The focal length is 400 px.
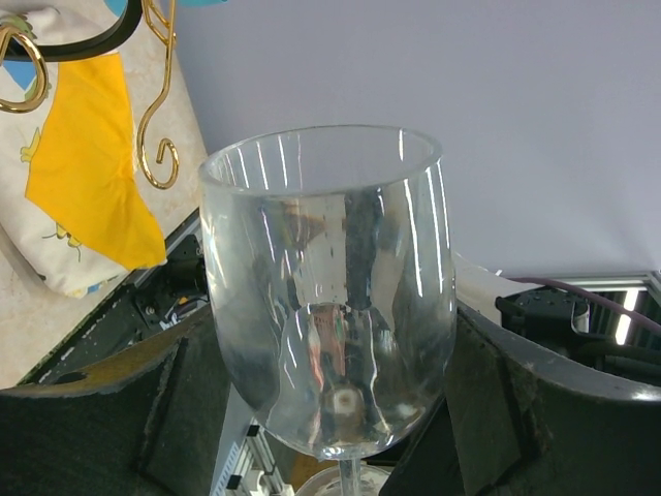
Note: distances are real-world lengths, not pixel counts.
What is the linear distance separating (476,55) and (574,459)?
78.7 centimetres

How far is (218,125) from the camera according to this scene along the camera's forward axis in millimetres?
864

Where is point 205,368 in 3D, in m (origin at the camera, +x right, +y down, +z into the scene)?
(-0.035, 0.032, 0.108)

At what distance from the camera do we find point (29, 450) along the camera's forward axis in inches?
2.05

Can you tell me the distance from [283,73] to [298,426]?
0.795 metres

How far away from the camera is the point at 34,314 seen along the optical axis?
17.73 inches

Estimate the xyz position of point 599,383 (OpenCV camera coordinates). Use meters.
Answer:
(0.045, 0.023, 0.068)

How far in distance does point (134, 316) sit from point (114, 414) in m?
0.603

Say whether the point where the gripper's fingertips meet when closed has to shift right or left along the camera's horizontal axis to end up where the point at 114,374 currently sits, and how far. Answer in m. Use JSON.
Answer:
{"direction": "left", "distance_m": 0.042}

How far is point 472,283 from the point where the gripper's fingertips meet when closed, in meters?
0.328

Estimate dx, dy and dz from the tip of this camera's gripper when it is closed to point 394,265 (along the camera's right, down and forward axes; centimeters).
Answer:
(1.2, -1.5, -5.8)

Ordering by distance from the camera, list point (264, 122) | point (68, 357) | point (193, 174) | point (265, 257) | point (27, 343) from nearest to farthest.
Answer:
point (265, 257) < point (27, 343) < point (68, 357) < point (193, 174) < point (264, 122)

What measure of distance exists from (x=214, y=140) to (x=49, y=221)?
494mm

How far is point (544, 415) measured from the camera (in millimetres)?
68

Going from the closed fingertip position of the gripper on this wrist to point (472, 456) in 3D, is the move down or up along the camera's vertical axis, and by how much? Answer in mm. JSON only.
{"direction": "down", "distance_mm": 36}

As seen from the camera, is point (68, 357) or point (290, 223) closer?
point (290, 223)

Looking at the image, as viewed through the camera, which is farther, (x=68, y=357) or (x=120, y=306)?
(x=120, y=306)

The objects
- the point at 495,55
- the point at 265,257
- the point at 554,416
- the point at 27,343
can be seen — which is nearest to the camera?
the point at 554,416

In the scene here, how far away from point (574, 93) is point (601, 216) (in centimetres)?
27.2

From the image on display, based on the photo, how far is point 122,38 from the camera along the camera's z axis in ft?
0.980

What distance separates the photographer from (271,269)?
8.8 centimetres

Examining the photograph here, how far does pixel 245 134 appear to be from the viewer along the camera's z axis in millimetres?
865

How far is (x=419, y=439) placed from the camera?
21.1 centimetres

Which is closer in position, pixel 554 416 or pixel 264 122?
pixel 554 416

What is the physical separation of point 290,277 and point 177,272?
0.626 metres

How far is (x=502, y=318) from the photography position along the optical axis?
0.371 m

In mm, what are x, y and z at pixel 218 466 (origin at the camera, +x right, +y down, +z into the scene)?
(-238, 442, 811)
